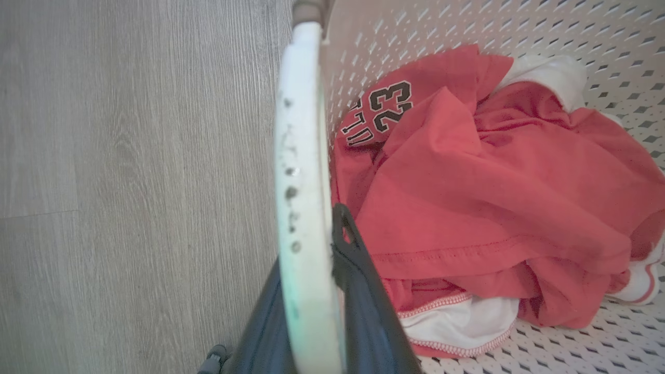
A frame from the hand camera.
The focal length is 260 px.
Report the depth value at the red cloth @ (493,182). 12.8 centimetres
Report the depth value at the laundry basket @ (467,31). 16.4 centimetres
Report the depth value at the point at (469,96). 17.3 centimetres
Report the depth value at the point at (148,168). 34.4 centimetres
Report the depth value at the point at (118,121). 34.3 centimetres
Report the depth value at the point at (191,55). 35.9 centimetres
